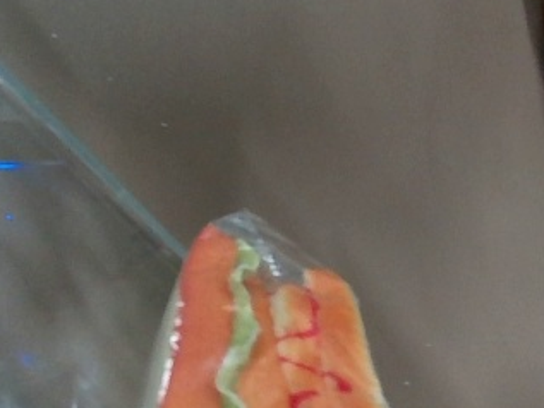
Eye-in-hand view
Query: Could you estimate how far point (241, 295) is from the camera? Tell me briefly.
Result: 6.0 inches or so.
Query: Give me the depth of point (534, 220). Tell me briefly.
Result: Roughly 15.9 inches.
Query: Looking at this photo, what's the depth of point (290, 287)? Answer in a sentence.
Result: It's about 6.3 inches away.
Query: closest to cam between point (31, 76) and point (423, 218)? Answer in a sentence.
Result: Point (31, 76) is in front.
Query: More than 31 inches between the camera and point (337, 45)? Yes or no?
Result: no
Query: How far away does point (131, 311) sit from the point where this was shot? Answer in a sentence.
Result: That's 13.1 inches.
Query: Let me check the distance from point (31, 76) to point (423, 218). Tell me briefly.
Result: Around 8.5 inches.
